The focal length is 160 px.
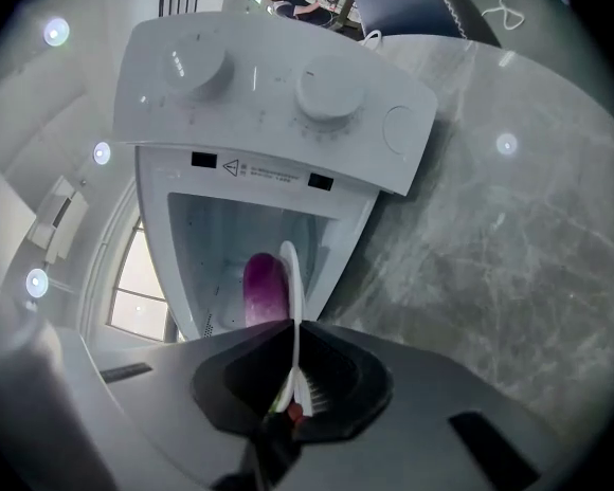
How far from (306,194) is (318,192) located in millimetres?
11

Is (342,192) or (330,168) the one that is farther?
(342,192)

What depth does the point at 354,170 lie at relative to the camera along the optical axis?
0.363ft

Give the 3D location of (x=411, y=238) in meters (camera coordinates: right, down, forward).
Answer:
(0.094, -0.006, 0.131)

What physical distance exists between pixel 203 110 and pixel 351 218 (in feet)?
0.507

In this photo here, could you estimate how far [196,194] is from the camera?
11.8 centimetres

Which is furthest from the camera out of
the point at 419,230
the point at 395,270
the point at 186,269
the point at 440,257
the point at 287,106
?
the point at 186,269

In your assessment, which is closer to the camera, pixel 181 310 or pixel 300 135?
pixel 300 135

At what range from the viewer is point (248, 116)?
0.080m

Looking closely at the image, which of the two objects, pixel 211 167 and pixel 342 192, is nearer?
pixel 211 167

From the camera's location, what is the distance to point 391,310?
0.464 feet

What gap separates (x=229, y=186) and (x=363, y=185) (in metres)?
0.121

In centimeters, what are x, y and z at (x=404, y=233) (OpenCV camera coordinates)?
(9.2, -1.1, 13.8)

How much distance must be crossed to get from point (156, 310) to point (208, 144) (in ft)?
14.266

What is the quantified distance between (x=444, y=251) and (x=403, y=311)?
0.063 meters

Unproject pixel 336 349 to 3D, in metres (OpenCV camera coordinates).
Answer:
(0.015, 0.053, 0.072)

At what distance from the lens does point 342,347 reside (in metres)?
0.072

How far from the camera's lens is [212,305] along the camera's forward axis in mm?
309

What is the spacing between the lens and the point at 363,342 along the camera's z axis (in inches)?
2.88

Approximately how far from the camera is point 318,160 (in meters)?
0.104

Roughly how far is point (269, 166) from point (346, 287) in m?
0.178

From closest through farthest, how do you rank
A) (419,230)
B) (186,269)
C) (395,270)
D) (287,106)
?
1. (287,106)
2. (419,230)
3. (395,270)
4. (186,269)

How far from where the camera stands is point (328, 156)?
10.3 cm
